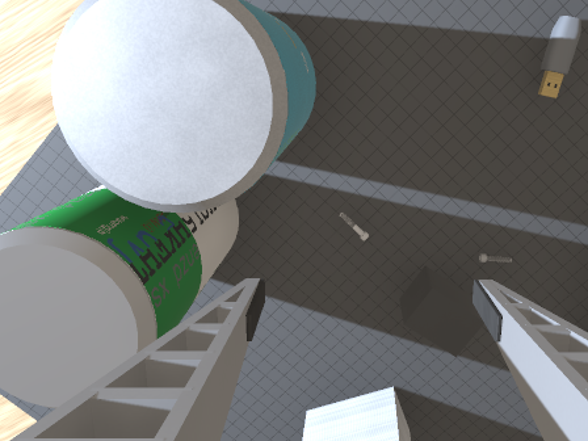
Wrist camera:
Of the two, the plug at pixel <559, 54> and the bolt at pixel <355, 226>, the farther is the bolt.
Of the two, the spot at <478, 219> and the can at pixel <179, 89>, the farther is the spot at <478, 219>.
Of the two, the spot at <429, 61> and the spot at <399, 284>, the farther is the spot at <399, 284>.
The spot at <559, 129> lies at roughly 24 centimeters from the camera.
In this image, the depth of the spot at <382, 120> is roughly 25 centimeters.
The range from the camera to the spot at <351, 198> is 27 centimeters.
From the lens, the spot at <491, 175> is about 25 centimeters away.
The Euclidean distance from the spot at <382, 120> to the plug at pixel <559, 54> measures 9 centimeters.
